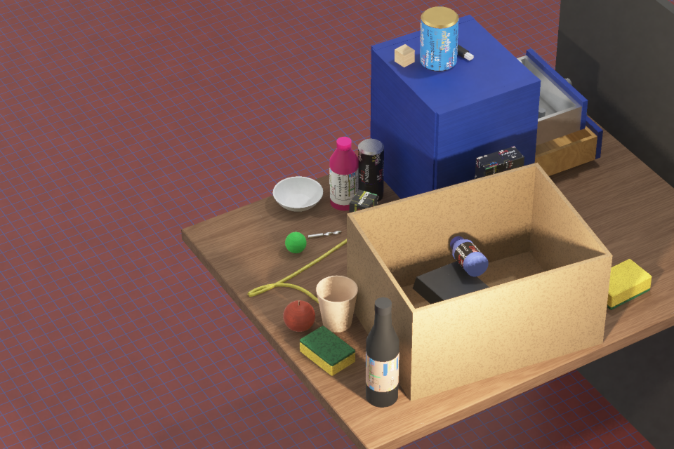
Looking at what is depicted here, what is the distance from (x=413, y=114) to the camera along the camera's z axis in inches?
155.66

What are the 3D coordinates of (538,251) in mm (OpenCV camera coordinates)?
(398, 53, 3963)

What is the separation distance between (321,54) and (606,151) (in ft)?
5.591

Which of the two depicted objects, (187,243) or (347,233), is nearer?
(347,233)

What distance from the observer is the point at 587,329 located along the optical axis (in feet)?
12.335

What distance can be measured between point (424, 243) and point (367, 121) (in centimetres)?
171.8

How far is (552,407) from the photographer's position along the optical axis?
469.8 centimetres

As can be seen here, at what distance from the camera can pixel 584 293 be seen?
3695 mm

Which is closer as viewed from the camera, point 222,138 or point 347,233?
point 347,233

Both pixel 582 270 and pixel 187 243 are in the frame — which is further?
pixel 187 243

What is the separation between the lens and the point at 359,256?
374.9 centimetres

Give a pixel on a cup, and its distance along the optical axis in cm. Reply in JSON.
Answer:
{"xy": [337, 302], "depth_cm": 385.4}

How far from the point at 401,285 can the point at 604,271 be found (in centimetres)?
43.8

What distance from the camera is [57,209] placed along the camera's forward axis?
5269 millimetres

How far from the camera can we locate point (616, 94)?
13.892ft

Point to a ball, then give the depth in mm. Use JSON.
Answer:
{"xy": [295, 242], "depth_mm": 3979}

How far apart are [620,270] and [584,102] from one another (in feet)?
1.268

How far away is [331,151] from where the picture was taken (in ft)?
17.897

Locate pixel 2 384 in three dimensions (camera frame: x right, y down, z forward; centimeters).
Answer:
(-79.5, 38.1, 476.3)
